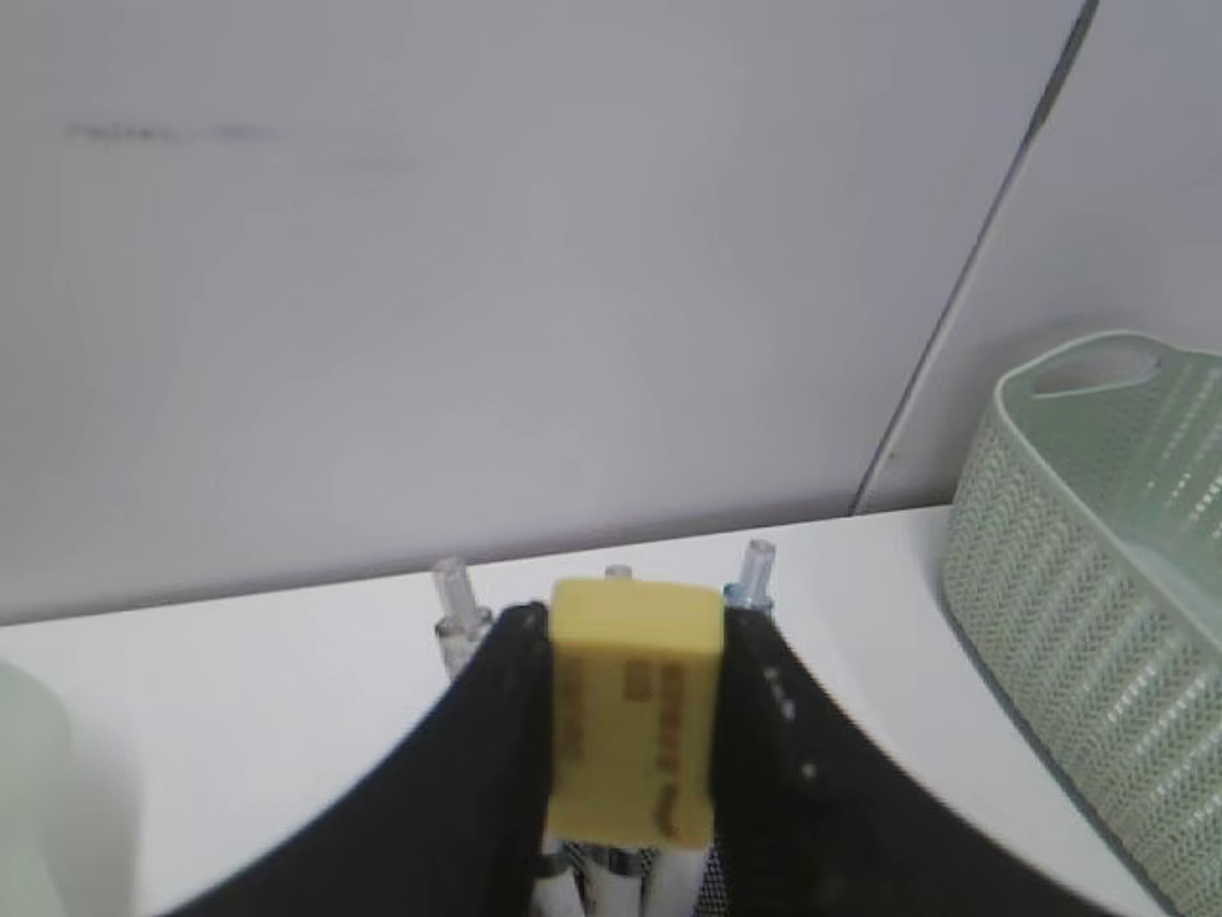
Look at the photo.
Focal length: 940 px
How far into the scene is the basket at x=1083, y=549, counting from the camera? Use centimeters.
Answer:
Roughly 28.9 cm.
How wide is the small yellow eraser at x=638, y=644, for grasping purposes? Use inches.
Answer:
Something like 0.7 in.
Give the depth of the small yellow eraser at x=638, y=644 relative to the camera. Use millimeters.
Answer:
It's about 100 mm away.
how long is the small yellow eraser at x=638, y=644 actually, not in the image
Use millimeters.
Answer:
Roughly 31 mm.
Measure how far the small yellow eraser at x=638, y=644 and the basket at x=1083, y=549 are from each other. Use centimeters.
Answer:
That's roughly 23.7 cm.
